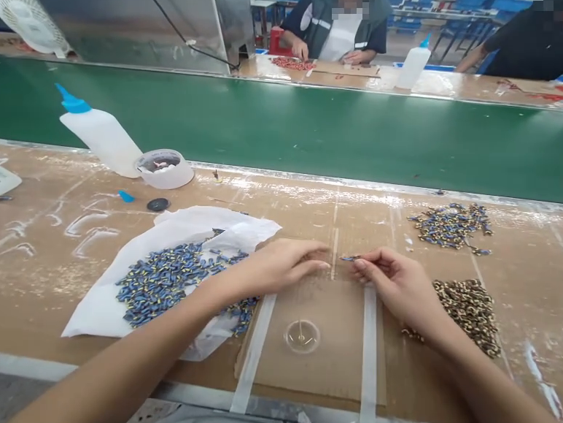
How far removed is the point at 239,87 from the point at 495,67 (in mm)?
1407

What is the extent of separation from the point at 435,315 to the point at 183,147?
129.8 centimetres

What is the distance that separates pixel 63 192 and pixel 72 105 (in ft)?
0.724

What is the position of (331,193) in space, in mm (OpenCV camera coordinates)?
(101, -48, 445)

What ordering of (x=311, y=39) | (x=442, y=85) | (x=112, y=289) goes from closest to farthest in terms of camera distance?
(x=112, y=289) < (x=442, y=85) < (x=311, y=39)

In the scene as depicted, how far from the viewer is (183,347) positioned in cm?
25.9

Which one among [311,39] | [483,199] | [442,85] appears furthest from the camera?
[311,39]

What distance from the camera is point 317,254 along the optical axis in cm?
34.3

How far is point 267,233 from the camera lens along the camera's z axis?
0.355 metres

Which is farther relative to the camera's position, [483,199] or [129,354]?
[483,199]

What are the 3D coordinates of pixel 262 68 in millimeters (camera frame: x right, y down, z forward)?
(-194, -1995, 2255)

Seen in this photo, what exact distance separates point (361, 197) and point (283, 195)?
0.502 feet

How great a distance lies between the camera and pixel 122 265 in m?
0.349

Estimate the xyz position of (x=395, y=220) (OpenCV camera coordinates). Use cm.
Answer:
(20.6, 2.1, 40.2)

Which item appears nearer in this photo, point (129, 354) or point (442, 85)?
point (129, 354)

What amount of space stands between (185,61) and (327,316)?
113.4cm

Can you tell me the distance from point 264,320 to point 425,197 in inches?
15.49

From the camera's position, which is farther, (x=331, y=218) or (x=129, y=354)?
(x=331, y=218)

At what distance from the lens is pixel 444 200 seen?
427 mm

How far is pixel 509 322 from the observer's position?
297 mm

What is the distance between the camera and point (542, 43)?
797 mm

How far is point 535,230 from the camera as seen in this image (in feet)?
1.258

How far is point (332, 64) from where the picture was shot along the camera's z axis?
3.005 feet
